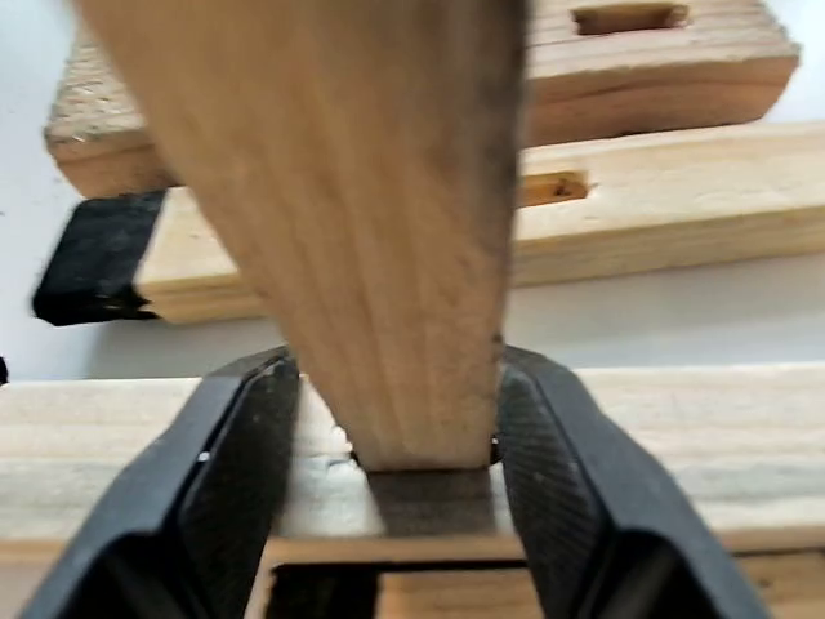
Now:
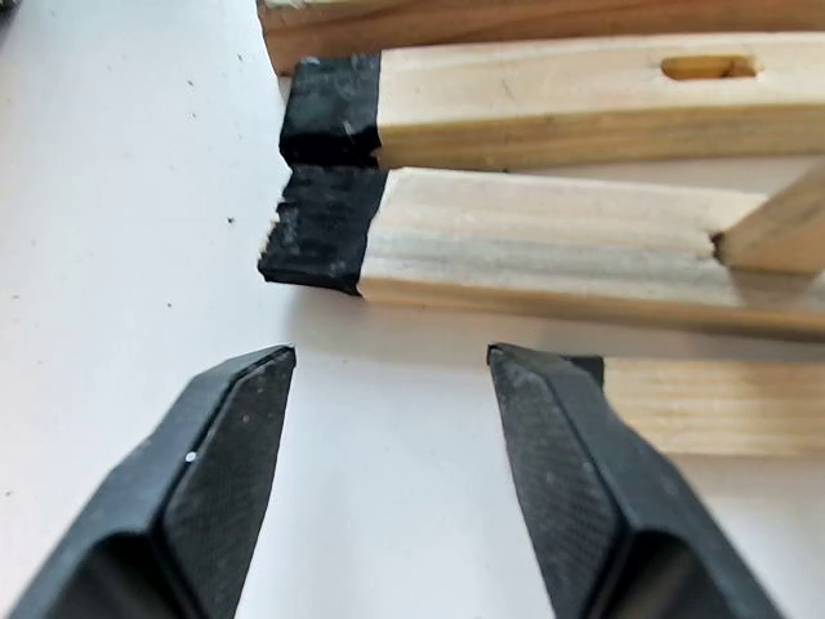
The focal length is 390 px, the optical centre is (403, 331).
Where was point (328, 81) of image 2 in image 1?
[100, 228]
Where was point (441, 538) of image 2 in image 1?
out of view
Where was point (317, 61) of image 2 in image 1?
[95, 204]
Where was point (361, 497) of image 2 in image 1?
out of view
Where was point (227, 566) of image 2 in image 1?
on the gripper
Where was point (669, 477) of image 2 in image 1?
on the gripper
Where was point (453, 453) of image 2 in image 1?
out of view
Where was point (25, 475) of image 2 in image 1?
out of view
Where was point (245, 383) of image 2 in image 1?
on the gripper
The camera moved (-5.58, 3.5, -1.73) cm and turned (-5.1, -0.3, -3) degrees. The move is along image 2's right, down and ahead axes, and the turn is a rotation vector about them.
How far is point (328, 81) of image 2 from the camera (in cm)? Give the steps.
Match in image 1: (100, 228)
Lens distortion: small
Without the rotation = (100, 228) rotated by (5.1, 0.3, 3) degrees = (101, 174)
Shift in x = 101 − 328 = -227 px
Pixels from centre = 101 − 403 = -302 px
Depth = (focal length × move right − pixels from centre × move ahead) ÷ shift = (390 × (-5.58) − (-302) × (-1.73)) ÷ (-227) = (-2176.2 − 522.46) ÷ (-227) = -2698.66 ÷ (-227) = 11.9 cm
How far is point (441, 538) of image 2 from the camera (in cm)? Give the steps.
Match in image 1: out of view, so can't triangulate
Depth by eye ≈ 9.6 cm
